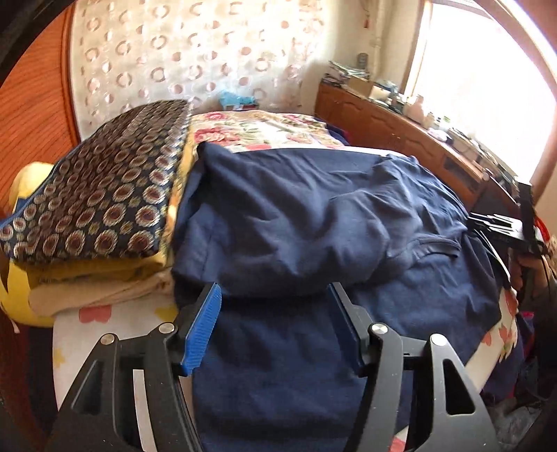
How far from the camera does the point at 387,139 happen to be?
1305 millimetres

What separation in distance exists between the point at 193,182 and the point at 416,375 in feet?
0.798

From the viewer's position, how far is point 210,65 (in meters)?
1.360

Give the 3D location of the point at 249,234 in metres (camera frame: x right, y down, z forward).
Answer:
(-0.021, 0.000, 0.186)

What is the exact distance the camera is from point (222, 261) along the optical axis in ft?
0.546

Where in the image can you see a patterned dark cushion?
(97, 195)

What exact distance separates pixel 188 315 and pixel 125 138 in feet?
0.703

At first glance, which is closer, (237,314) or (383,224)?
(237,314)

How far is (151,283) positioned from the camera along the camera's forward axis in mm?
137

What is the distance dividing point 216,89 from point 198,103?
20.2cm

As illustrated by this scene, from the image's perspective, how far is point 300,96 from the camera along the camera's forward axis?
1.838 metres

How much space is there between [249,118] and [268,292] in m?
1.251

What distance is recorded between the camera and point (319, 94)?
1.854 meters

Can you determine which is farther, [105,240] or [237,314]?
[237,314]

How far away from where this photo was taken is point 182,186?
20.5 centimetres

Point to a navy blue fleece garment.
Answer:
[313, 216]

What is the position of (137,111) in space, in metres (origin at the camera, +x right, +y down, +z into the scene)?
(-0.210, -0.188, 0.240)

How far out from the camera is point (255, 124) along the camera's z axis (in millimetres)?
1088

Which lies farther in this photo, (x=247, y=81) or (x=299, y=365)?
(x=247, y=81)
